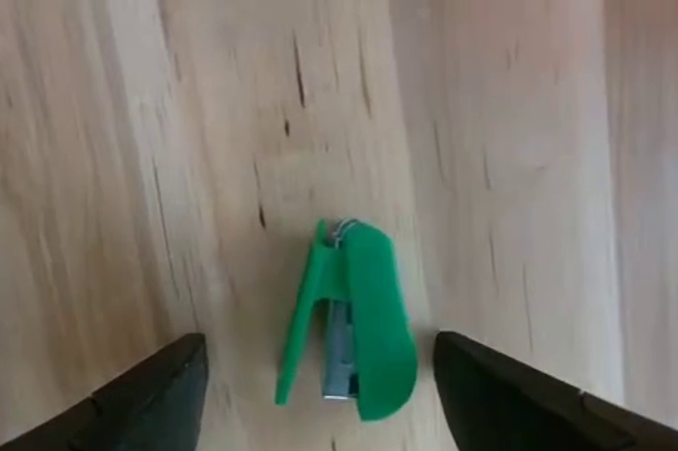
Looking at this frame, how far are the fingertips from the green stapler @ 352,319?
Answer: 1.3 cm
